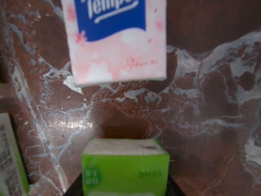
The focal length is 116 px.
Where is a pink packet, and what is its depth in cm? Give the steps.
Position in the image: (117, 44)
Endpoints: (68, 43), (166, 43)
Span in pixels = 166 - 68 = 98 px
Physical span: about 5.0 cm
Depth = focal length * physical span / span in pixels = 116 * 5.0 / 98 = 5.9 cm
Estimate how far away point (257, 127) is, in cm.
9.9
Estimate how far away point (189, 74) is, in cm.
8.9
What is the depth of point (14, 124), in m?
0.100
